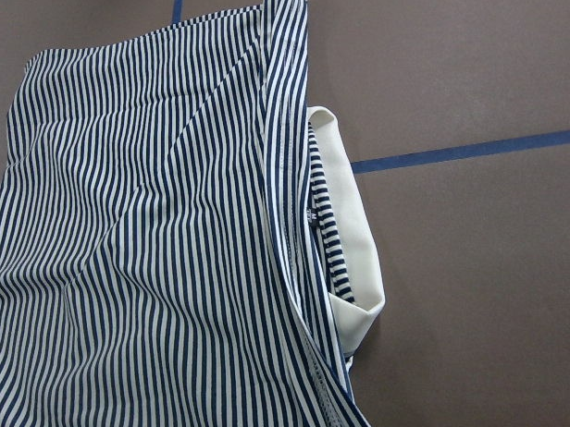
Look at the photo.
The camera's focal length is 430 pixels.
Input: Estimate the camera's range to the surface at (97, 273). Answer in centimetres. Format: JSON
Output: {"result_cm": 31.9}
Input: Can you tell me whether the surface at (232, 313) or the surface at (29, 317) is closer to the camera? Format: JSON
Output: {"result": "surface at (232, 313)"}
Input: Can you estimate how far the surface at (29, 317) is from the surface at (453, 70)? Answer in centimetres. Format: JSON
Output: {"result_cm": 37.7}
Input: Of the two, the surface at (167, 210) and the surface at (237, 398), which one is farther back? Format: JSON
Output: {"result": "surface at (167, 210)"}
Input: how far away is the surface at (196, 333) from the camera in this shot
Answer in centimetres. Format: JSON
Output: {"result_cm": 29.4}
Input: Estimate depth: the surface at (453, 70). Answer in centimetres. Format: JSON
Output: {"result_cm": 32.6}
